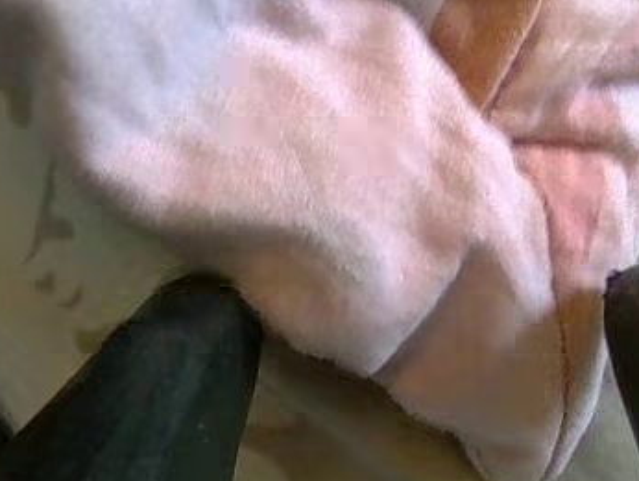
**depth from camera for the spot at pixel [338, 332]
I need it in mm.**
83 millimetres

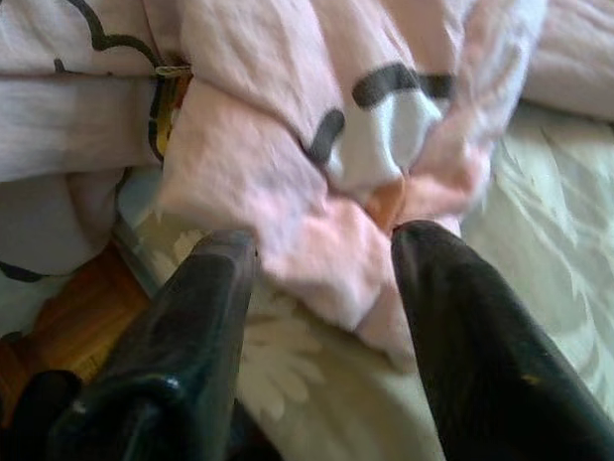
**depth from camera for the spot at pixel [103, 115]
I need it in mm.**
167 millimetres

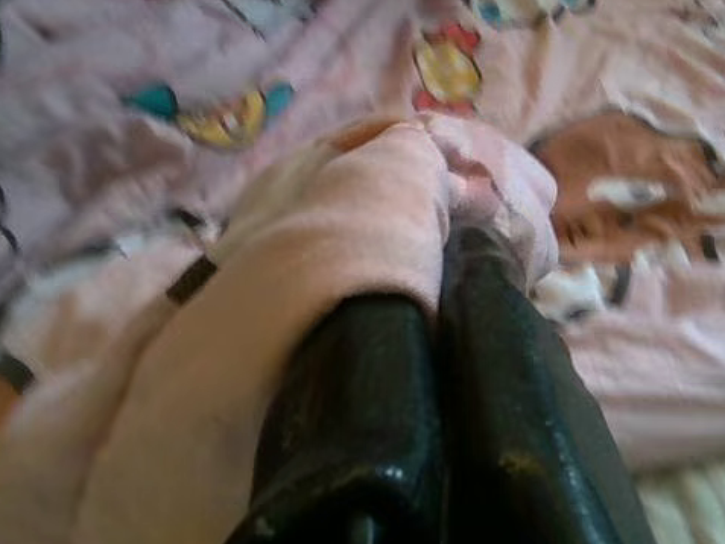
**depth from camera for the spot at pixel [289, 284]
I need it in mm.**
67 millimetres

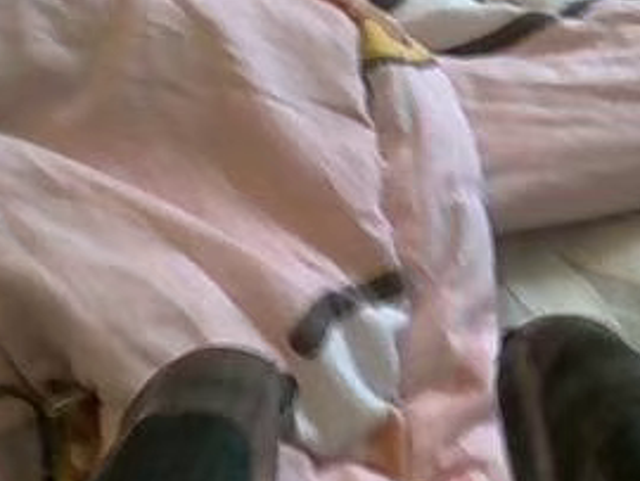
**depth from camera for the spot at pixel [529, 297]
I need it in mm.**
365 millimetres

